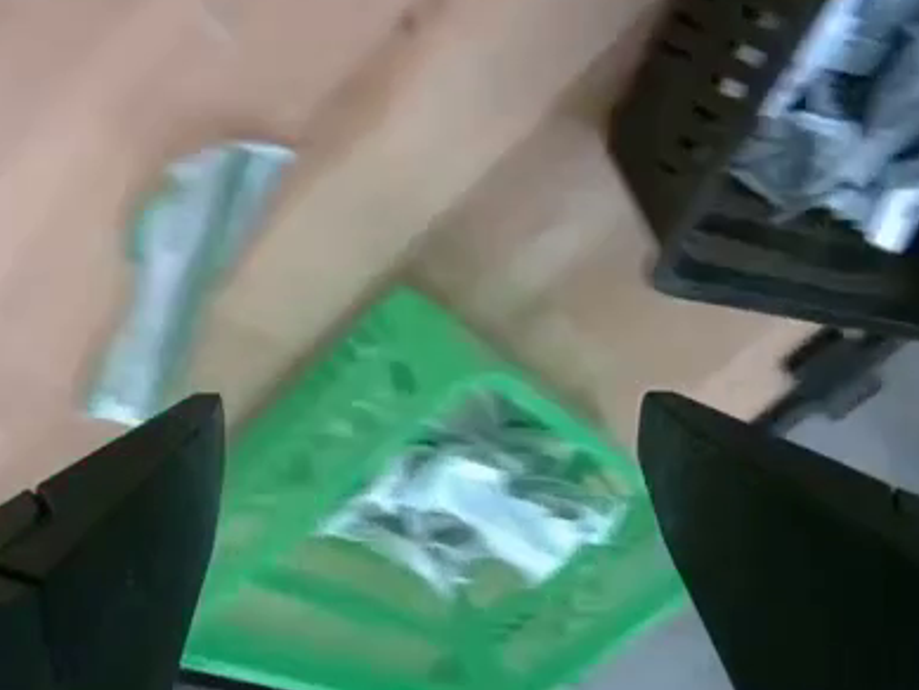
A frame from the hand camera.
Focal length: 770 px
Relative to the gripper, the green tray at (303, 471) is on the left.
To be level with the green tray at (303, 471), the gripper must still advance 5.5cm.
